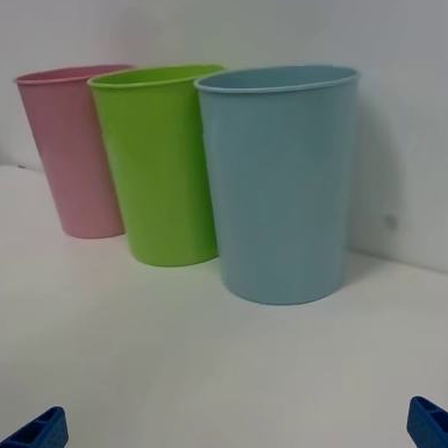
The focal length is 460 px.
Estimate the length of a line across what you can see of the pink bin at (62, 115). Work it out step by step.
Actual size ≈ 26.1 cm
Edges: (72, 67), (86, 238)
Size in pixels = √((86 - 72)² + (238 - 67)²) = 172 px
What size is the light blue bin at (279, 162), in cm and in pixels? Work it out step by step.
Actual size ≈ 26.2 cm
Edges: (276, 68), (276, 303)
Size in pixels = 303 - 68 = 235 px
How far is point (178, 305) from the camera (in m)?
0.519
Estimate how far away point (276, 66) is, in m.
0.507
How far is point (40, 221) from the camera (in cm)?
77.5
